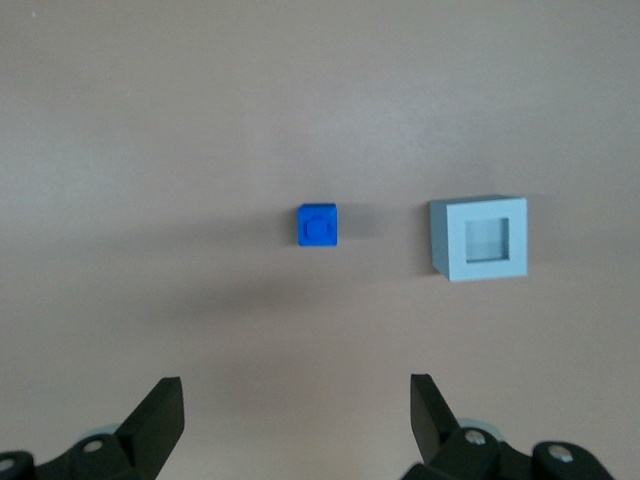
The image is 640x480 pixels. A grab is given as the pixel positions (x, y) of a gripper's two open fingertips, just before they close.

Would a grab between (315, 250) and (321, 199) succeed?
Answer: Yes

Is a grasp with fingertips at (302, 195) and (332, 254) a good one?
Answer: Yes

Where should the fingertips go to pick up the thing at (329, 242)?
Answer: [[291, 224], [344, 225]]

